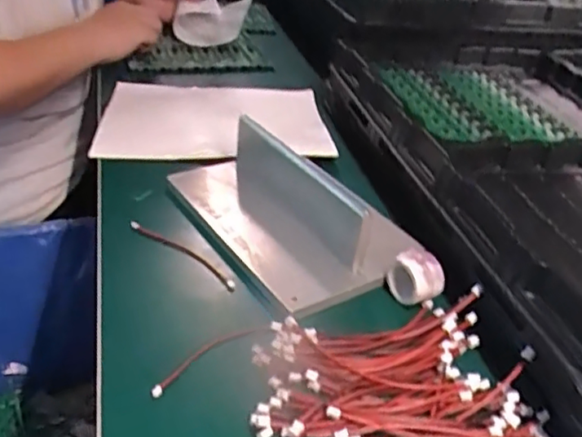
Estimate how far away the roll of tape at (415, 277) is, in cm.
42.5
